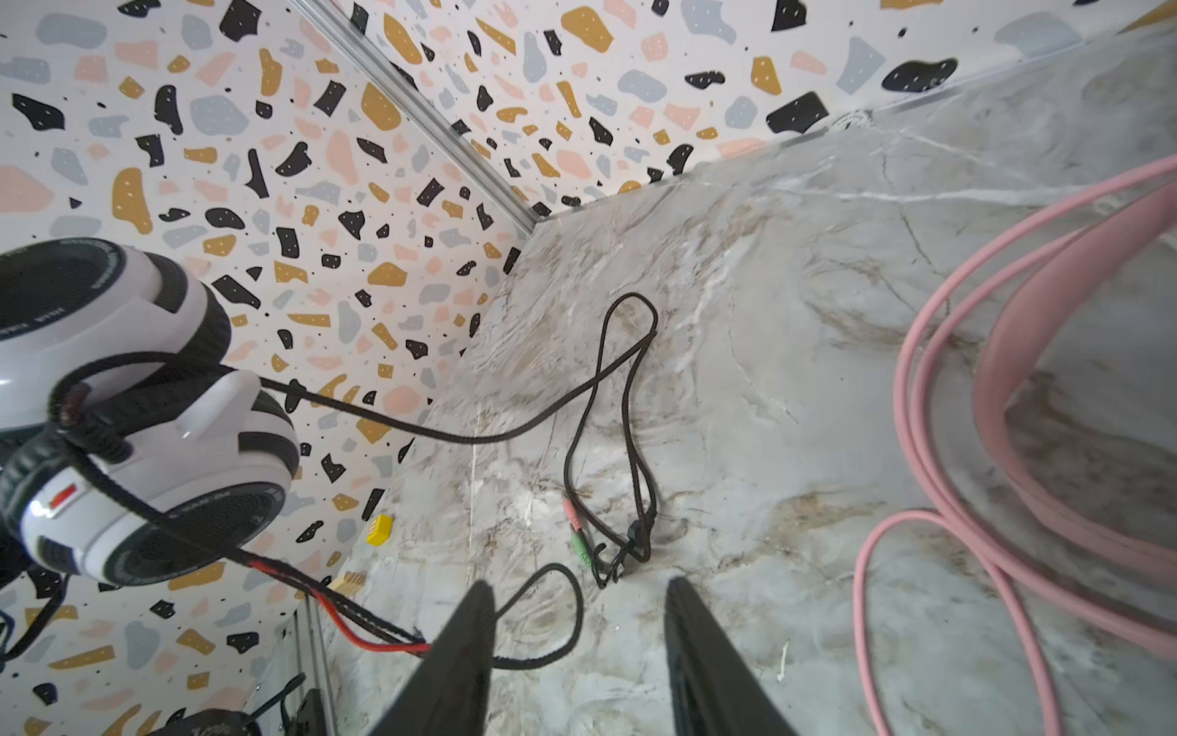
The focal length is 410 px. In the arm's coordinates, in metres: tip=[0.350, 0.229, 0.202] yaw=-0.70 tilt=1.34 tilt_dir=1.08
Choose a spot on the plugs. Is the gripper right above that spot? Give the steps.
Plugs: at (577, 539)
Where the gripper would land: (830, 708)
Offset right in the image ≈ -0.150 m
Offset up in the image ≈ 0.117 m
Image right, in the arm's axes = (cos(yaw), sin(yaw)) = (cos(-0.70), sin(-0.70)) = (0.765, -0.644)
Image up, in the arm's axes = (-sin(yaw), cos(yaw)) = (0.644, 0.765)
Move = offset right × image right + offset up × image up = -0.150 × (0.765, -0.644) + 0.117 × (0.644, 0.765) = (-0.039, 0.186) m
Goal = tip + move = (0.350, 0.229) + (-0.039, 0.186) = (0.311, 0.415) m
Length of the move = √((-0.039)² + 0.186²) = 0.190 m
Lined up (within 0.02 m)? 0.190 ≥ 0.02, so no
